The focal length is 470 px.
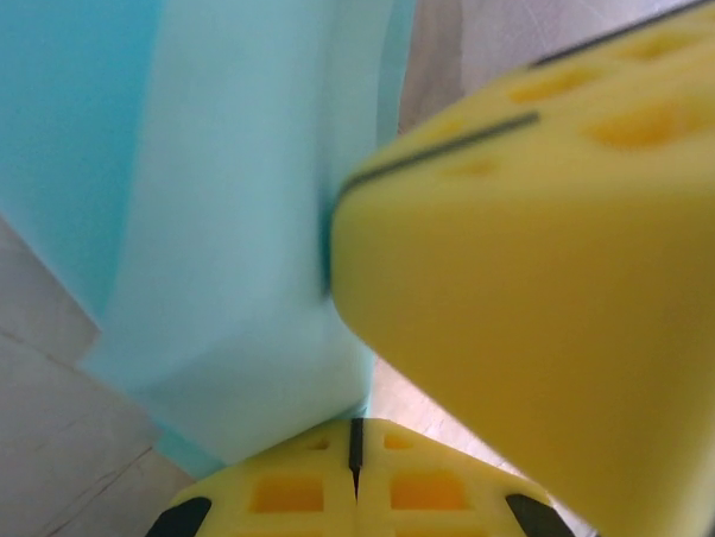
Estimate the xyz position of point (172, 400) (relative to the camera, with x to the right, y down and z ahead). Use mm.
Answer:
(-25, 18, 63)

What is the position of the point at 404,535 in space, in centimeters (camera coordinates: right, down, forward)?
(0.5, 3.1, 5.4)

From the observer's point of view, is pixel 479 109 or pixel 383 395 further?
pixel 383 395

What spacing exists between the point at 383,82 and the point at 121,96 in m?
0.040

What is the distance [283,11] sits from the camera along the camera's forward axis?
2.15 inches

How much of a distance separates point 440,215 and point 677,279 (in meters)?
0.018

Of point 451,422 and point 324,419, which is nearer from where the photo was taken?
point 324,419

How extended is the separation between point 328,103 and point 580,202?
4.2 centimetres

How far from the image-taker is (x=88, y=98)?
0.045 meters

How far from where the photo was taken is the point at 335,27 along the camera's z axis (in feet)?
0.204

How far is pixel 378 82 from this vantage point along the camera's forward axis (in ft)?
0.235

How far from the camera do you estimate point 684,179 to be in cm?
2.9

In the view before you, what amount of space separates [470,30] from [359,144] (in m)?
0.033

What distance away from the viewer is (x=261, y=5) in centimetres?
5.2

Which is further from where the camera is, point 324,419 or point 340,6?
point 324,419

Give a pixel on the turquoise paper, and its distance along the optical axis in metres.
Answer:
[234, 220], 0.058 metres

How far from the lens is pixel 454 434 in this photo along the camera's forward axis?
0.417ft

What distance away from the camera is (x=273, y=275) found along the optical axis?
63mm
